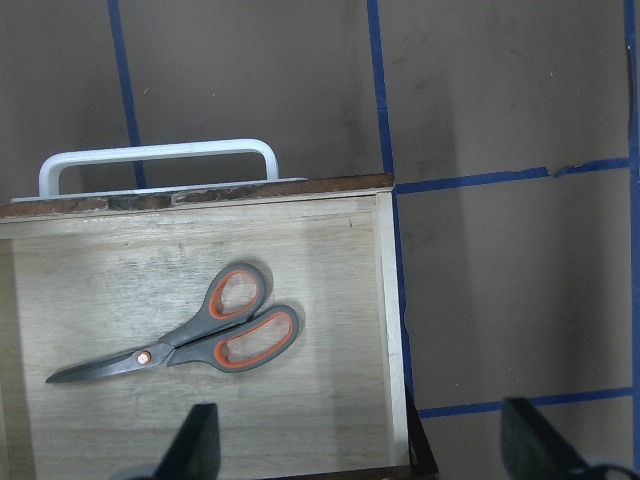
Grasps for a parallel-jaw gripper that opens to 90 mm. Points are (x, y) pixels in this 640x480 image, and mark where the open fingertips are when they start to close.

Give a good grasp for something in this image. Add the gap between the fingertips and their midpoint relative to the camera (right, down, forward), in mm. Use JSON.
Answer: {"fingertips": [[207, 264], [254, 377]], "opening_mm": 90, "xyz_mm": [-66, 58, 342]}

